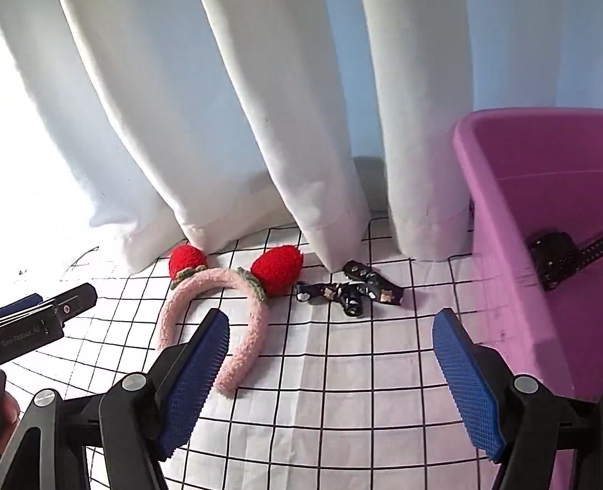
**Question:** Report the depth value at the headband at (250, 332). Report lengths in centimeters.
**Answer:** 33.4

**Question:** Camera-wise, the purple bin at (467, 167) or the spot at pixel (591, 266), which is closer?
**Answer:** purple bin at (467, 167)

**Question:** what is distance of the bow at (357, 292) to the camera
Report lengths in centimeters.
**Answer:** 34.6

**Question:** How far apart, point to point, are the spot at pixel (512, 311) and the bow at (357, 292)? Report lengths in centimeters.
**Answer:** 22.0

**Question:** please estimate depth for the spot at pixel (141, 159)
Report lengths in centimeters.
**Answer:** 33.2

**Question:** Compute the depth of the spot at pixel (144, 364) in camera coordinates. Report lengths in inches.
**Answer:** 14.3

